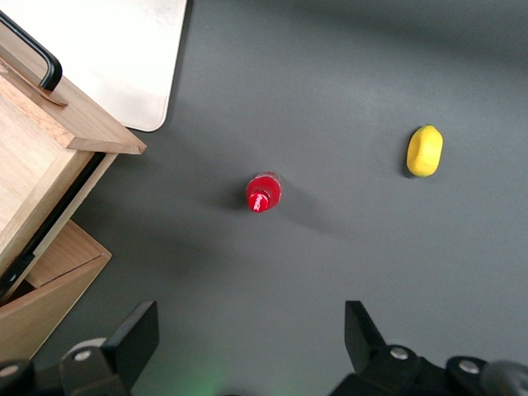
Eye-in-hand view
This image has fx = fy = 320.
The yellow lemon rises 2.0 inches from the table.
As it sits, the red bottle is 7.5 inches tall.
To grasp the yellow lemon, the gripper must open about 2.0 inches.
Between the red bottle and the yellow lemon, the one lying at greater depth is the yellow lemon.
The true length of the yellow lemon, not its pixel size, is 3.4 inches.
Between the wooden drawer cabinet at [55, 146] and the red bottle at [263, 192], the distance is 10.3 inches.
